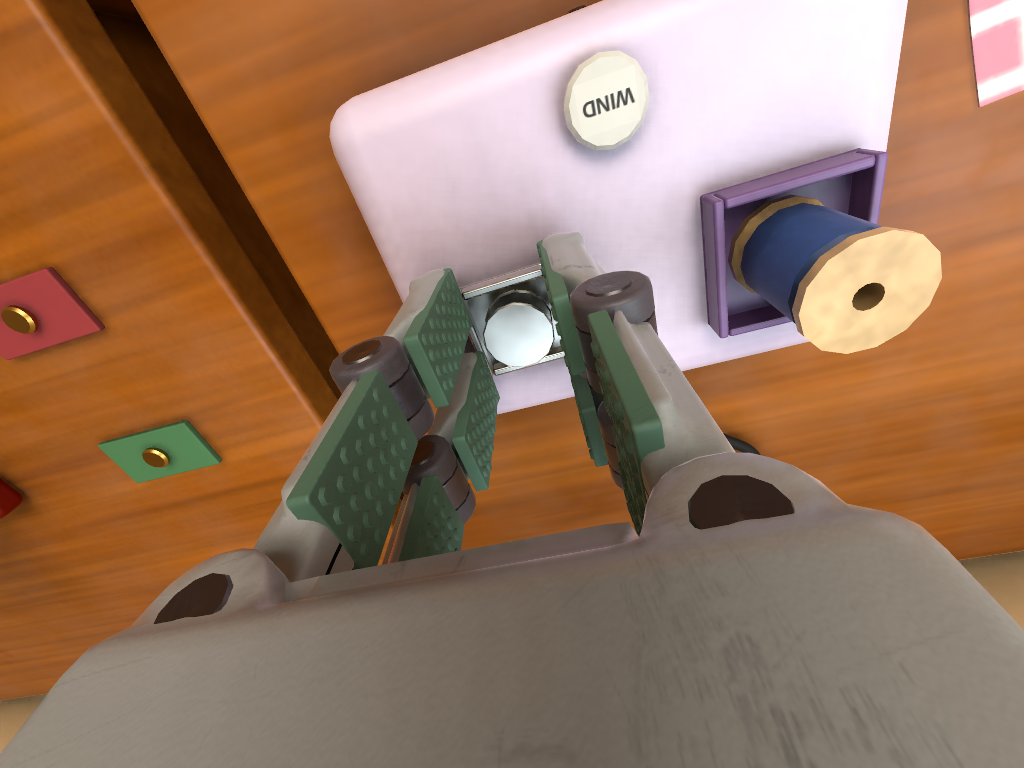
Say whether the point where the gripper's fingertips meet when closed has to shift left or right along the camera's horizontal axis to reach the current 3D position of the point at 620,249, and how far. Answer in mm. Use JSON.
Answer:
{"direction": "right", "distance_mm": 33}

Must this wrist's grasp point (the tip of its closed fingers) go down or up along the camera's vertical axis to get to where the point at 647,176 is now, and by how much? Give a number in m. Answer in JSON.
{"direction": "up", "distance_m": 0.051}

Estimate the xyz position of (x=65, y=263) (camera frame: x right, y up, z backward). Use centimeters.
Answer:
(-20.0, 5.4, -19.5)

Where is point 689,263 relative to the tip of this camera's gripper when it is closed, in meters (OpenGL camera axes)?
(0.056, 0.030, -0.012)

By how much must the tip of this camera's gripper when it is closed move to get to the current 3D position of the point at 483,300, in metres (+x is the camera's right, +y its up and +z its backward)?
(-0.011, 0.019, -0.016)

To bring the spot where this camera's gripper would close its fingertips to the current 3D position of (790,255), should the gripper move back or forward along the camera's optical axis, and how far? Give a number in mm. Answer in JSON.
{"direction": "back", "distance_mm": 20}

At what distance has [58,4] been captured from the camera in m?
0.15

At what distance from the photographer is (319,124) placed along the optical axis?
0.17 meters

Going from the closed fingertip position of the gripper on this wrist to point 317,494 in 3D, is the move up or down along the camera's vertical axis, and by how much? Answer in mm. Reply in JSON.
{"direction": "down", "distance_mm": 25}

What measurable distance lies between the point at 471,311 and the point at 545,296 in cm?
2.5

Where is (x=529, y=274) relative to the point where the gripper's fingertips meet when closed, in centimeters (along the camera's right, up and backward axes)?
(0.4, 2.5, -0.6)

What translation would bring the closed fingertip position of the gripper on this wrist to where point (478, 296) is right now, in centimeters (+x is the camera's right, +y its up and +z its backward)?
(-1.2, 2.0, -1.5)

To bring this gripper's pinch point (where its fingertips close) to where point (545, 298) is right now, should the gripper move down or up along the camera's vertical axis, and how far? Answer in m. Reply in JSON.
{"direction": "up", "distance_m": 0.019}

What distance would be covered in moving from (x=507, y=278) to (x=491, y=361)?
0.03 m

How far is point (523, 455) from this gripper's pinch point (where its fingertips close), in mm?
135

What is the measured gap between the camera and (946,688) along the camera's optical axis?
0.077 feet

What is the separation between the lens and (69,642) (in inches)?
14.97

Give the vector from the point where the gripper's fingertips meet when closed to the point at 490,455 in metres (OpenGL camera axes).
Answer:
(-0.008, -0.031, -0.002)

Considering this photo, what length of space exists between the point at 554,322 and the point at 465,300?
31 millimetres

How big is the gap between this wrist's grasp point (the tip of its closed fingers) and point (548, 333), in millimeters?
15
